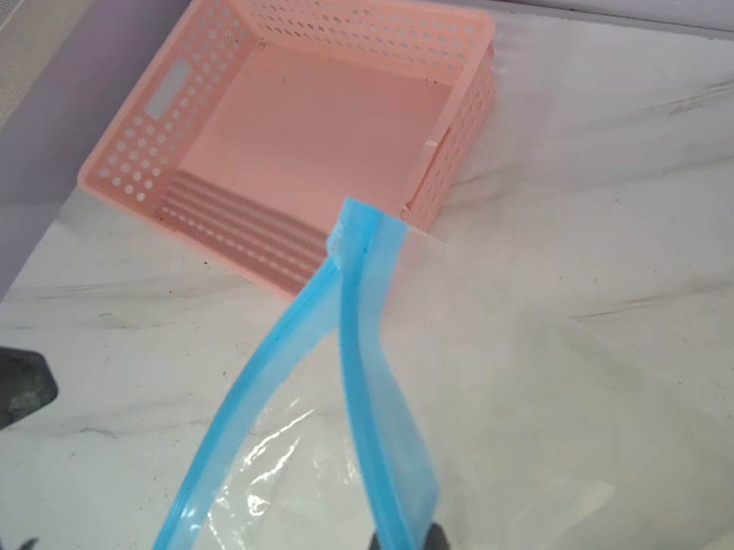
Distance of the point at column 133, row 491 from the lens in meters? A rough figure will do.
Answer: 0.46 meters.
Which lies at a shorter distance from the camera: the point at column 72, row 515 or the point at column 732, row 83?
Answer: The point at column 732, row 83.
Depth to the point at column 346, row 189, please. [meters] A rough figure will do.
Answer: 0.48 meters.
Could you estimate how far the point at column 283, row 114 is from the camera in meters? A rough figure will do.
Answer: 0.55 meters.
